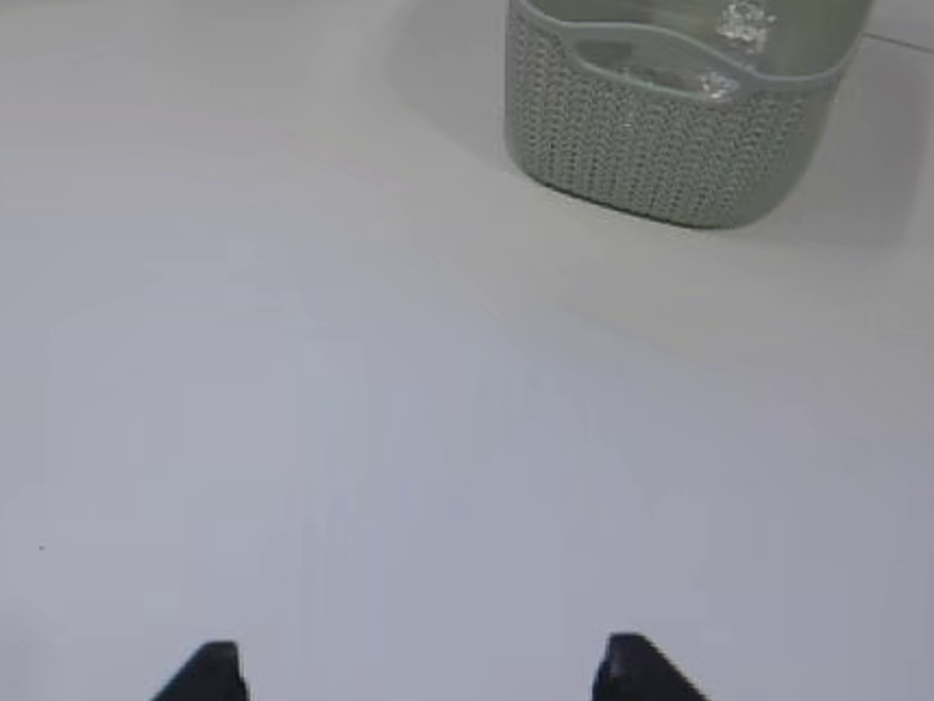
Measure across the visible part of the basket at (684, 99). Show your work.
Actual size ≈ 14.2 cm
Opposite edges: (506, 95), (834, 95)
Size in pixels = 834 - 506 = 328 px
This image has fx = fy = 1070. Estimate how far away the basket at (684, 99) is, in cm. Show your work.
Depth = focal length × actual size / size in pixels = 1070 × 14.2 / 328 = 46.3 cm
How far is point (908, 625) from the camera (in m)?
0.39
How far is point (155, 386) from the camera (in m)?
0.43
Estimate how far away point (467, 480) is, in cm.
41.4
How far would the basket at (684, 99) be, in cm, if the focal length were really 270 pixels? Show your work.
Depth = focal length × actual size / size in pixels = 270 × 14.2 / 328 = 11.7 cm
